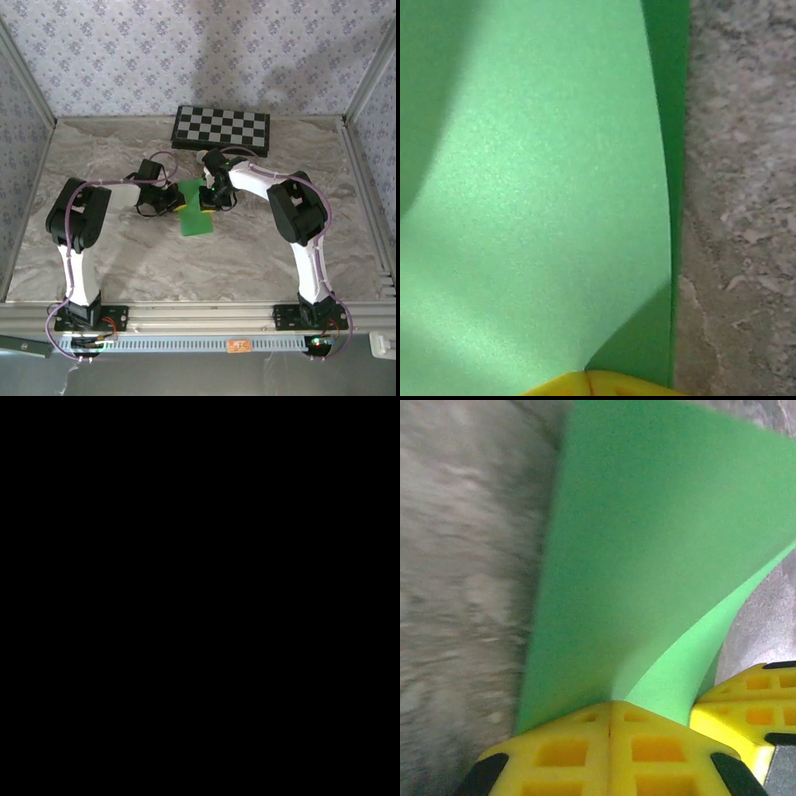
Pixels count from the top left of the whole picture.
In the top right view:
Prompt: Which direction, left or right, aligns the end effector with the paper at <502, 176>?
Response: left

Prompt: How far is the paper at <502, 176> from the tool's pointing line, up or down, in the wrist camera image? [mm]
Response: up: 46

